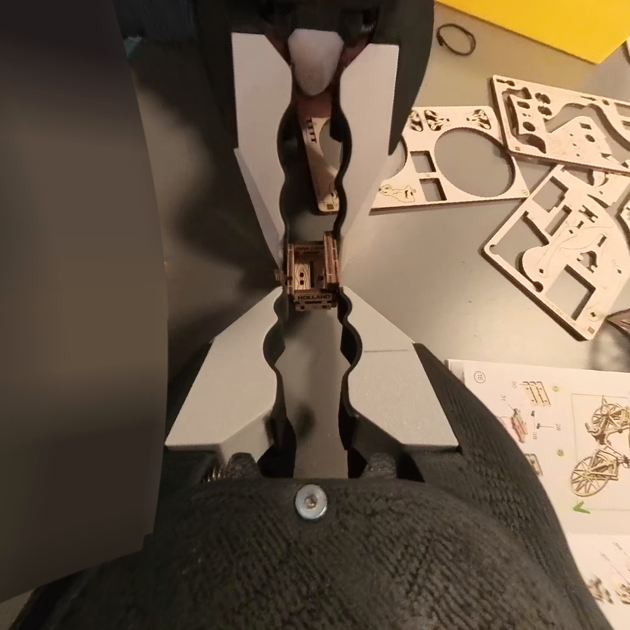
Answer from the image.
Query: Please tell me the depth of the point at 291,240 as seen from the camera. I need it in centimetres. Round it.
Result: 17
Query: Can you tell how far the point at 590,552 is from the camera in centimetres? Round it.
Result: 14
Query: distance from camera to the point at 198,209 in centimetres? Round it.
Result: 17
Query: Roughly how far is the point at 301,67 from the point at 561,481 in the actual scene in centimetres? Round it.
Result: 25
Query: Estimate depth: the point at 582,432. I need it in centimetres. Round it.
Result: 15
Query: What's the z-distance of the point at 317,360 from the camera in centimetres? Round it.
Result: 16
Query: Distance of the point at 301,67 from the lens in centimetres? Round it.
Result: 13
